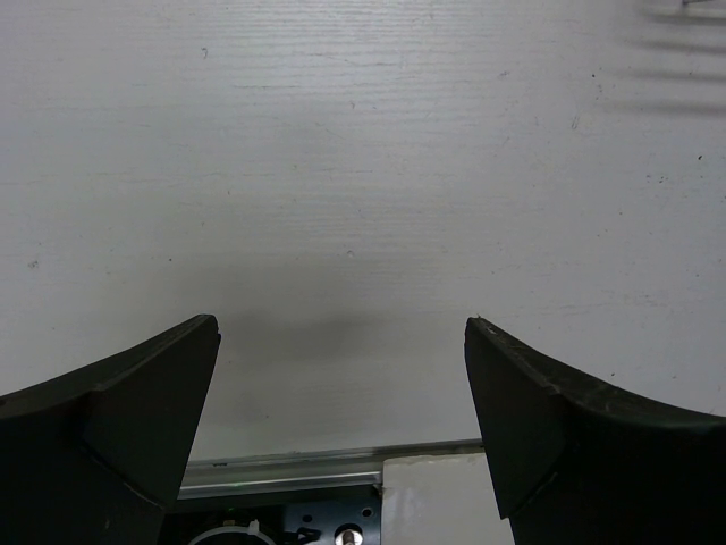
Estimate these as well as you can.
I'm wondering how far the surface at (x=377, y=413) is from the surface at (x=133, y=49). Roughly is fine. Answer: Approximately 24cm
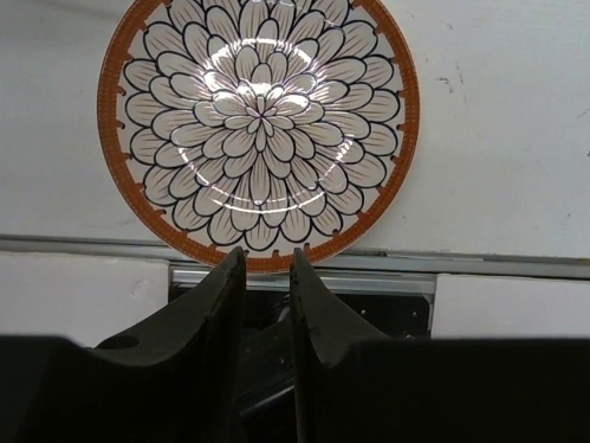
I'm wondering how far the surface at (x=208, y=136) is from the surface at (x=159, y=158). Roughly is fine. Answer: Approximately 4cm
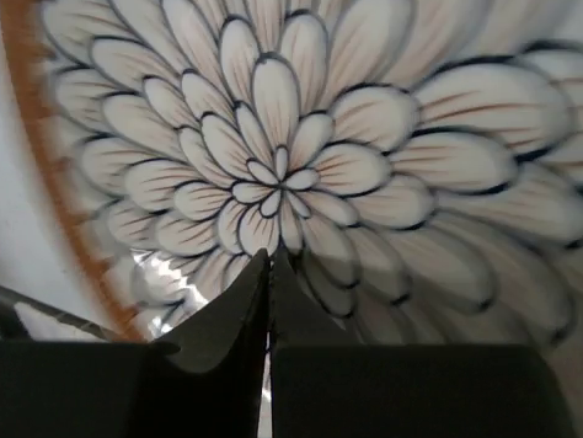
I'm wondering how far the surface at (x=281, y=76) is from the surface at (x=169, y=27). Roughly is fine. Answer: Approximately 5cm
